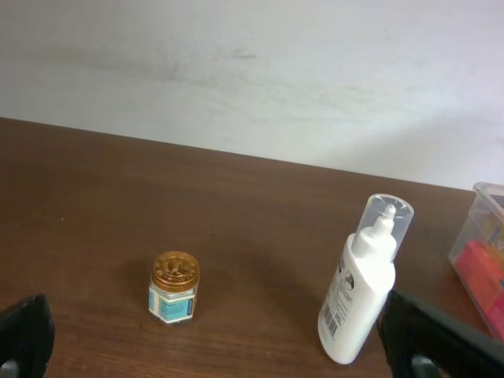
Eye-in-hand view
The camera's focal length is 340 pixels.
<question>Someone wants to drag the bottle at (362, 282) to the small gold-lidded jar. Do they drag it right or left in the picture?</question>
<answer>left</answer>
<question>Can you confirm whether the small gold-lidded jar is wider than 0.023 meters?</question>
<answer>yep</answer>
